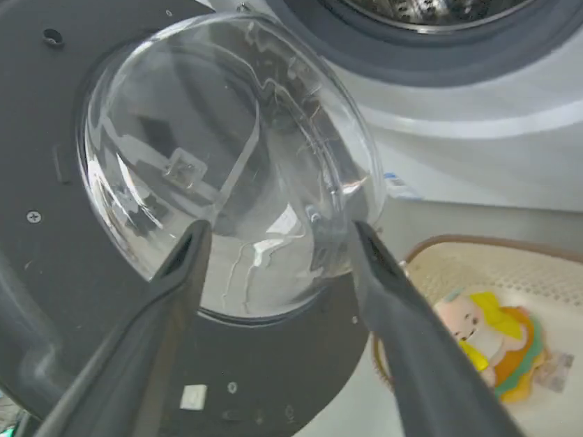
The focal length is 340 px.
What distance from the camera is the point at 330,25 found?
398 mm

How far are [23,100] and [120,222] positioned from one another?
95 millimetres

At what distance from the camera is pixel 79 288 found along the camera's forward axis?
19.1cm

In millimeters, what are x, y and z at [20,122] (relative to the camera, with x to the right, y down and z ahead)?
(-162, -58, 191)

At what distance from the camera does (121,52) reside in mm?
234

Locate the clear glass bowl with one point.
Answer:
(229,159)

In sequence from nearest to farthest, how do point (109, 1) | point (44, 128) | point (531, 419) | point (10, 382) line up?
point (10, 382), point (44, 128), point (109, 1), point (531, 419)

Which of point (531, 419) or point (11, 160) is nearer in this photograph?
point (11, 160)

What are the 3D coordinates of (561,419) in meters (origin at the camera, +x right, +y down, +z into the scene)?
(0.324, 0.242, 0.419)

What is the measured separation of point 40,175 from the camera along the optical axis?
0.628ft

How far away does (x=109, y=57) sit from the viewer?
229 millimetres

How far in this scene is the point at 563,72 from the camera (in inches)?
12.45

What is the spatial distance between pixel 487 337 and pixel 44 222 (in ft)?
1.588

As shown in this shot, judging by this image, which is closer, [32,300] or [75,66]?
[32,300]

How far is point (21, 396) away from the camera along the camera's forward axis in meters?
0.170

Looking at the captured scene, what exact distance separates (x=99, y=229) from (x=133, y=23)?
0.531ft

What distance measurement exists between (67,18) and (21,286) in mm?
181

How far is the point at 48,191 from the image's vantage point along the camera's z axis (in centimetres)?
19.2
